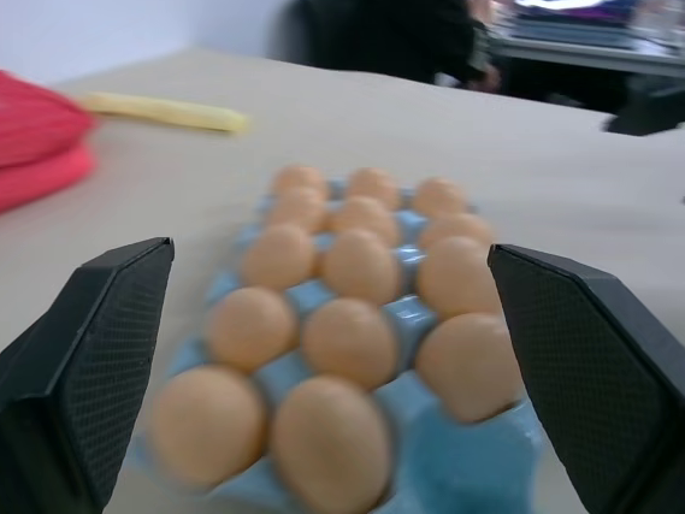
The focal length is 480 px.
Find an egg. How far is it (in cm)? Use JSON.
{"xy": [330, 444], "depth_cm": 14.8}
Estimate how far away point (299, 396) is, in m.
0.163
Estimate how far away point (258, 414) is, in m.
0.171
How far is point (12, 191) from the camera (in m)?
0.367
